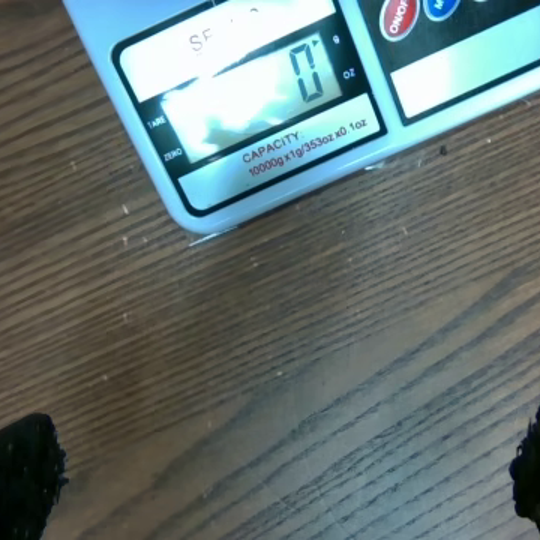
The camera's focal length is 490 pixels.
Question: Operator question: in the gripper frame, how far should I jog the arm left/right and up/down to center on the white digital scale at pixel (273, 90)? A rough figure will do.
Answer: left: 1 centimeter; up: 6 centimeters

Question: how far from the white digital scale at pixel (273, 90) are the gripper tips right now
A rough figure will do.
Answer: 10 centimeters

